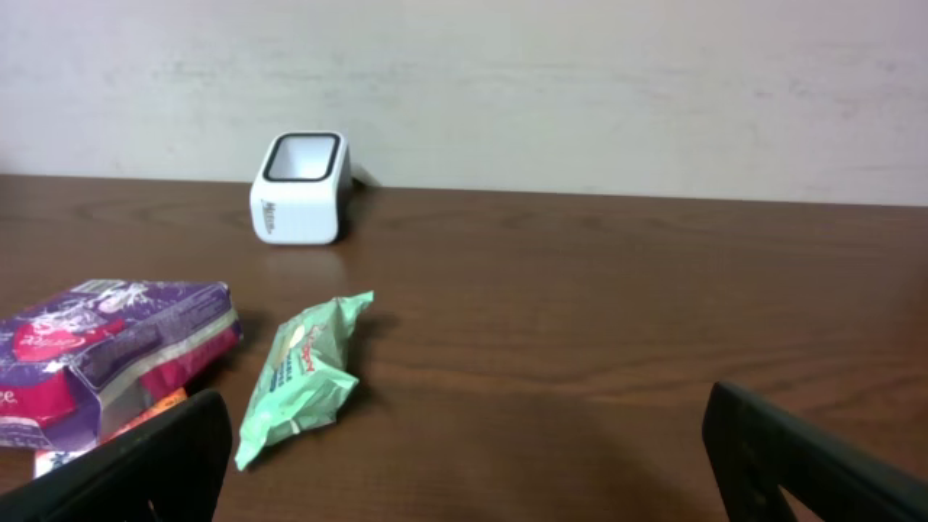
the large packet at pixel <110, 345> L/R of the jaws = left
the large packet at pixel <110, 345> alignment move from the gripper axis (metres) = left by 0.190; down by 0.076
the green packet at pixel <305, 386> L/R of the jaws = left
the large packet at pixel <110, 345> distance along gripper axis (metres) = 0.137
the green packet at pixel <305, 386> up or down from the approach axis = down
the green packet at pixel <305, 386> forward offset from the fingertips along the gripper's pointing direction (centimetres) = 13.7
